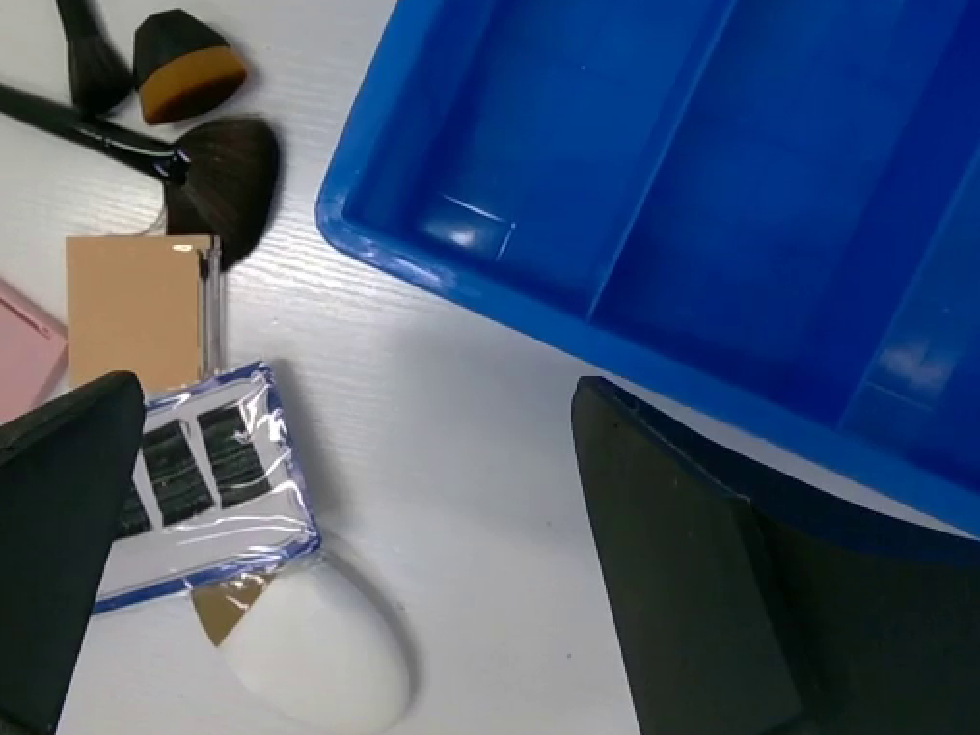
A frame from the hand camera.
How far in front of the end effector tip, along its axis, is the brush at (218, 172)?
[A] 3.6 centimetres
[B] 16.1 centimetres
[C] 7.6 centimetres
Answer: [B]
Sighting down the gripper, is the brush at (218, 172) within 4.9 centimetres of that line?
[A] No
[B] Yes
Answer: [A]
